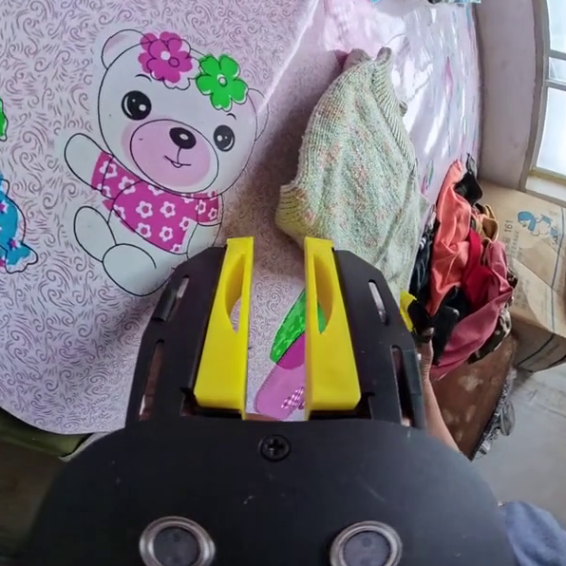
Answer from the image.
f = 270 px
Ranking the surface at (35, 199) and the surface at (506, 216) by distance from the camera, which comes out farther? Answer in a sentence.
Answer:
Measured from the camera, the farther of the surface at (35, 199) and the surface at (506, 216) is the surface at (506, 216).
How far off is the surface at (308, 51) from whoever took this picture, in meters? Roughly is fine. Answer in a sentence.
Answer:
The range from the camera to the surface at (308, 51) is 0.18 meters.
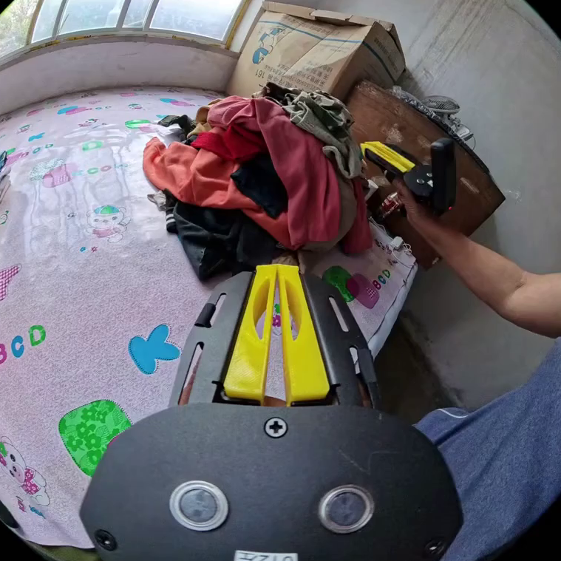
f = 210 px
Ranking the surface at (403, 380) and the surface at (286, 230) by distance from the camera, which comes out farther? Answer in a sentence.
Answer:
Measured from the camera, the farther of the surface at (403, 380) and the surface at (286, 230) is the surface at (403, 380).
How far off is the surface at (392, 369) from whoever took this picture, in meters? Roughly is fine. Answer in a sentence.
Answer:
The range from the camera to the surface at (392, 369) is 1.89 meters.
